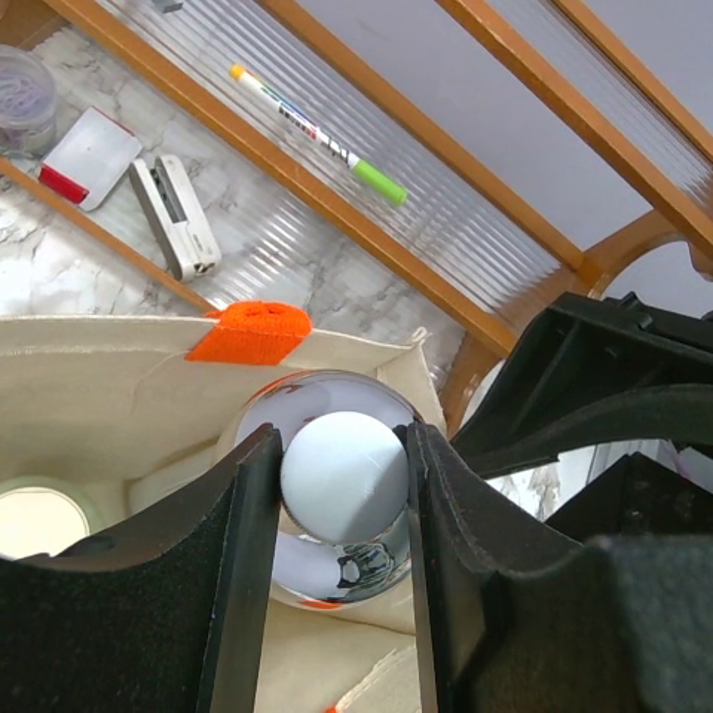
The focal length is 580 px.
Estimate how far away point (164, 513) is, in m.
0.09
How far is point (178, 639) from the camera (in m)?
0.06
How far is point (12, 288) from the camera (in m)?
0.42
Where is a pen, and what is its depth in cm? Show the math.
Location: (363, 170)
Endpoints: (230, 68), (404, 200)
Span in the image = √((404 − 230)² + (200 − 68)²) = 218 px
True span ≈ 14.2 cm
Depth = focal length × true span ÷ span in the image = 580 × 14.2 ÷ 218 = 37.8 cm
